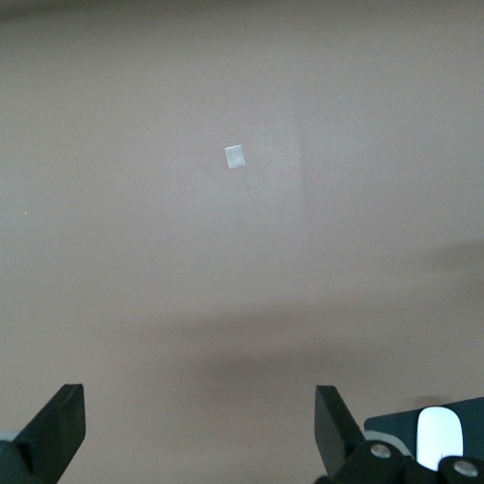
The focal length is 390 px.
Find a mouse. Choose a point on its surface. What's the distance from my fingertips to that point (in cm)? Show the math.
Where the fingertips would meet: at (200, 394), depth: about 16.4 cm
Mouse: at (439, 435), depth: about 53.5 cm
Ahead = object depth - fingertip depth = 53.5 - 16.4 = 37.1 cm
Right of the fingertips: about 30.6 cm
Down from the fingertips: about 19.8 cm
Total distance = sqrt(ahead^2 + right^2 + down^2) = sqrt(37.1^2 + 30.6^2 + 19.8^2) = 52.0 cm
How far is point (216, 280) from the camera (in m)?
0.568
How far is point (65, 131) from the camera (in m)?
0.579
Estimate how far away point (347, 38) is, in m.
0.533
